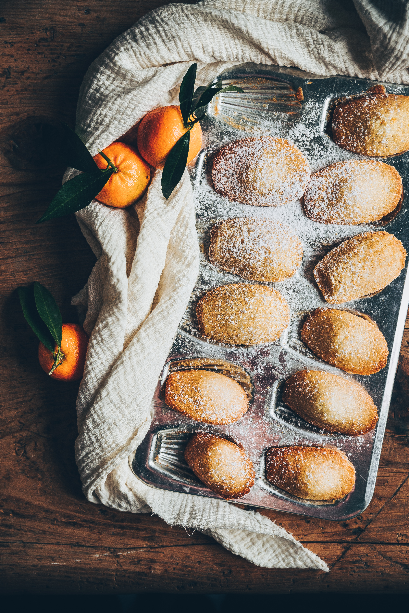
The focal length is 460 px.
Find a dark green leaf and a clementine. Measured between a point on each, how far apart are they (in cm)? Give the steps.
Dark green leaf: pixel (76, 193), depth ≈ 33.2 cm
Clementine: pixel (123, 176), depth ≈ 34.3 cm
Difference across the image ≈ 3.6 cm
Depth difference = 34.3 − 33.2 = 1.1 cm
Straight-line distance = √(difference across the image² + depth difference²) = √(3.6² + 1.1²) = 3.8 cm
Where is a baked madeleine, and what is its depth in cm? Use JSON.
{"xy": [260, 171], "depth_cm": 35.6}
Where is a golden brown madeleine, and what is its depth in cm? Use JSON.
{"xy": [352, 192], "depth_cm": 35.5}
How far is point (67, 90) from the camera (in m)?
0.38
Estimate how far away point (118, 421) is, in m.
0.36
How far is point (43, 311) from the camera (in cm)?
36.0
